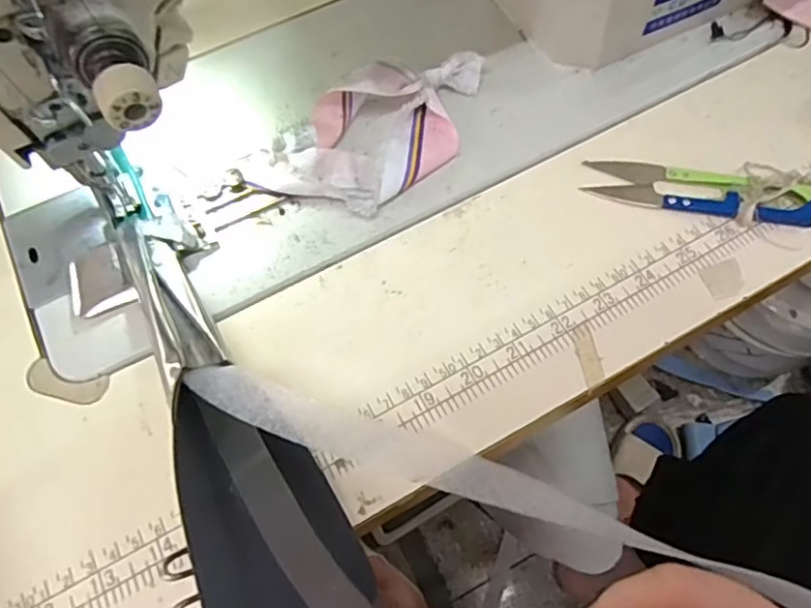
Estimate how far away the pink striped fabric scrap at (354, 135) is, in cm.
33.2
